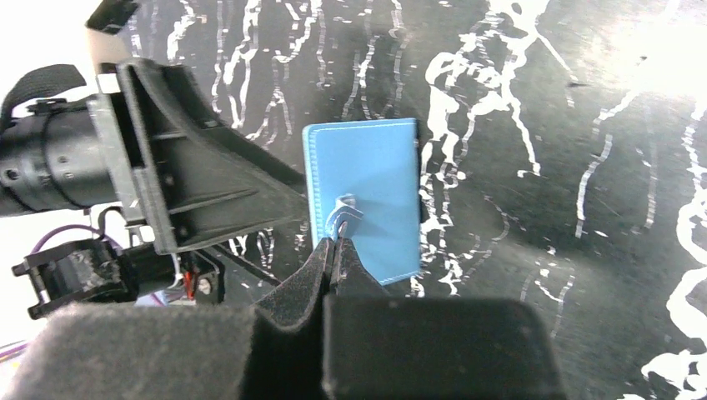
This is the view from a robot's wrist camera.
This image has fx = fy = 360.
sensor-to-spot at pixel (389,159) distance - 222 mm
the spot at pixel (47,259) depth from viewpoint - 352 mm
nearest pick (the spot at pixel (114,80), the spot at pixel (417,192)) - The spot at pixel (114,80)
the spot at pixel (684,278) z-depth - 168 mm
distance from camera to the spot at pixel (262,102) - 322 mm
the spot at pixel (639,272) depth (from camera) - 178 mm
